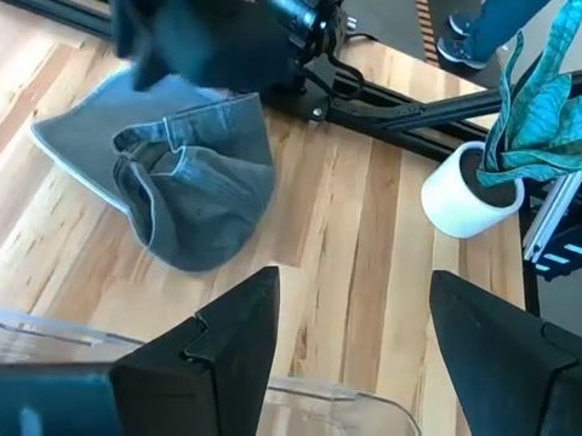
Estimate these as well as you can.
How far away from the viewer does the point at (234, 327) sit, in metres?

0.071 m

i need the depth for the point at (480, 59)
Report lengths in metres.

2.062 m

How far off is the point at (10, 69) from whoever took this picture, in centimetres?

42.5 cm

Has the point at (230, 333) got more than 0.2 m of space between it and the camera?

nope

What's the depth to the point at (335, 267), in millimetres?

416 mm

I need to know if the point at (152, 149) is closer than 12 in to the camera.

nope

